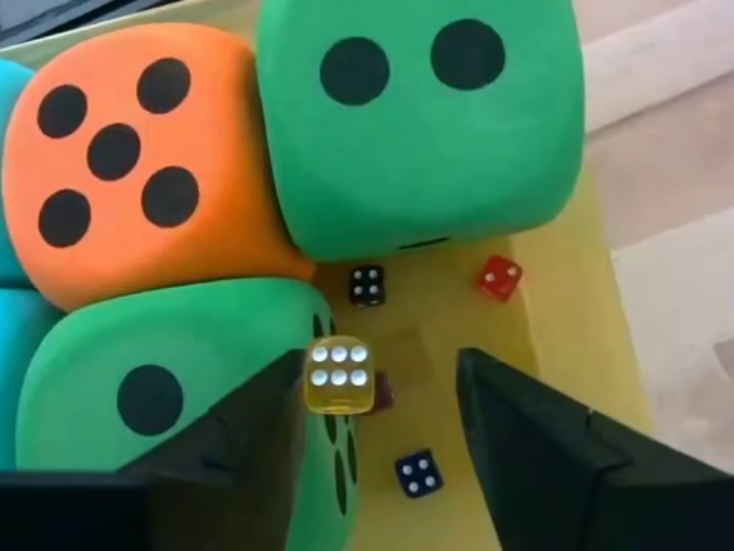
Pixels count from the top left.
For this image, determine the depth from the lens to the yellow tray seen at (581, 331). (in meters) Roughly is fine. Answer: Close to 0.19 meters.
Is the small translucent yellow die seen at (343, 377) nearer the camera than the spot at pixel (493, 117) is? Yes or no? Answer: yes
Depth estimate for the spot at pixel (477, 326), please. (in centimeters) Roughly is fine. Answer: I'd say 19 centimeters.
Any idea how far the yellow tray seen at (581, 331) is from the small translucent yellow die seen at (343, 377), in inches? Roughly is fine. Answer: Best guess: 5 inches.
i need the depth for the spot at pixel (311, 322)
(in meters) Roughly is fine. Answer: The depth is 0.14 meters.
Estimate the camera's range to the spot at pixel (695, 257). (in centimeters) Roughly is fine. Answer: About 19 centimeters.
